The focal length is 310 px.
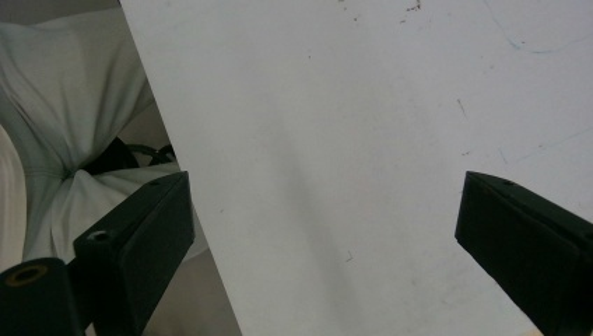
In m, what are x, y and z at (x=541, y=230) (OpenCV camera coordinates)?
(0.055, 0.014, 0.067)

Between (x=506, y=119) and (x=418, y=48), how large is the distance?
0.094 meters

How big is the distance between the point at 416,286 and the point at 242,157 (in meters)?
0.170

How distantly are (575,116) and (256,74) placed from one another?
0.267 m

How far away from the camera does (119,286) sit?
0.062 meters

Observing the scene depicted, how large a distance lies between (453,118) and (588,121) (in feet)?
0.359

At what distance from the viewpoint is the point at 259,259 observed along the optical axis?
0.239m

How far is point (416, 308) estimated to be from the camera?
23.2cm

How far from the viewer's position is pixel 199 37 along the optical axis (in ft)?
0.861

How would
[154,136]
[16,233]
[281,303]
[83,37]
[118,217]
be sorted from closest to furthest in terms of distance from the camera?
[118,217], [281,303], [16,233], [83,37], [154,136]

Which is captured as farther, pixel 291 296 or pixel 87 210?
pixel 87 210

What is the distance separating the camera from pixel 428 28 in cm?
26.1

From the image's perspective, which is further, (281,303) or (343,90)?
(343,90)

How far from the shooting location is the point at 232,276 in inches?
9.34

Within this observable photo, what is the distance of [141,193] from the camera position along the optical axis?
3.23 inches

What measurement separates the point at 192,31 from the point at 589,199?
13.96 inches

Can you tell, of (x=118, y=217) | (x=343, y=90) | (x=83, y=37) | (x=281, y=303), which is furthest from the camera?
(x=83, y=37)

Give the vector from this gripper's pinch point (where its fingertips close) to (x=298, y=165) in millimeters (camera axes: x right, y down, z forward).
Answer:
(-7, -8, 135)

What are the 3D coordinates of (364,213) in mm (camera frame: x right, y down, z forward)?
(54, 36, 242)

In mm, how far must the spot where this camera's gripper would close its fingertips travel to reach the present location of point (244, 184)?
144

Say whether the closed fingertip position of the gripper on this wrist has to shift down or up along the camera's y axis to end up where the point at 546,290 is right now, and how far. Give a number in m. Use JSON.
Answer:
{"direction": "down", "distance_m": 0.021}

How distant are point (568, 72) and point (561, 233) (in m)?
0.272

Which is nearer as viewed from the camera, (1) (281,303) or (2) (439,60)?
(1) (281,303)

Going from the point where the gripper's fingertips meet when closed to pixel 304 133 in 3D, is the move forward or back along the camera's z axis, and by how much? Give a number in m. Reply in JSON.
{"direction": "forward", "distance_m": 0.139}

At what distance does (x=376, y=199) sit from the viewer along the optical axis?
243mm

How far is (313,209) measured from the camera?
24.3cm

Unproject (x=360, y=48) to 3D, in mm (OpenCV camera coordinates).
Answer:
(55, -102, 259)
